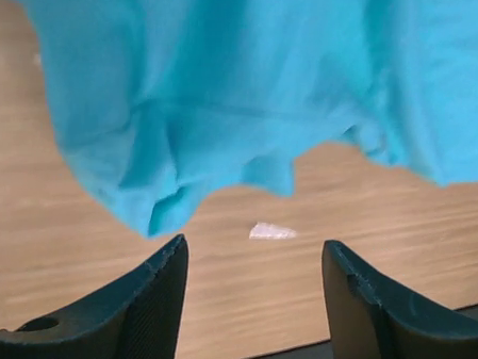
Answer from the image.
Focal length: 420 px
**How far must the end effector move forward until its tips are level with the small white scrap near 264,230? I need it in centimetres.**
approximately 7.6 centimeters

